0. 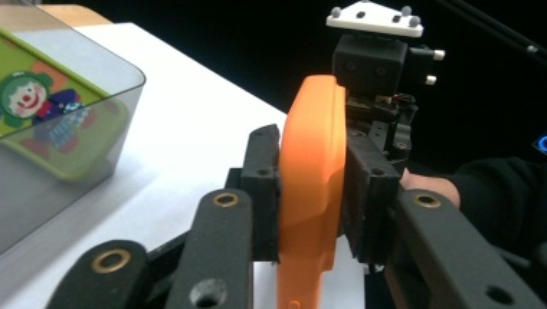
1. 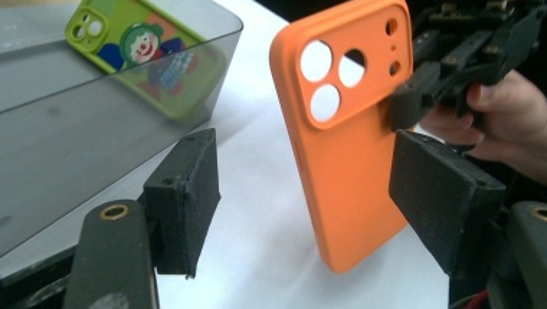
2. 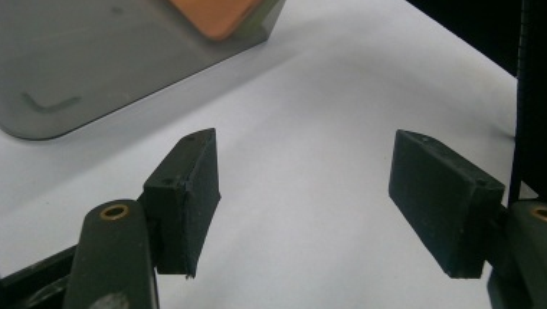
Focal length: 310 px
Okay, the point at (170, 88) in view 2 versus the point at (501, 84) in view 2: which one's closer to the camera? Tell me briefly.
The point at (170, 88) in view 2.
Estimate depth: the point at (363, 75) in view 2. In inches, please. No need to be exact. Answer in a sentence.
It's roughly 13 inches from the lens.
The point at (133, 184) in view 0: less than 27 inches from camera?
yes
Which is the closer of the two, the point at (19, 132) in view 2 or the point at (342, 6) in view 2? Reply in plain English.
The point at (19, 132) in view 2, by the look of it.
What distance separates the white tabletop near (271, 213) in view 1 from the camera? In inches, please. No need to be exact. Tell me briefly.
About 10 inches from the camera.
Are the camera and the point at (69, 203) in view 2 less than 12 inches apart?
yes
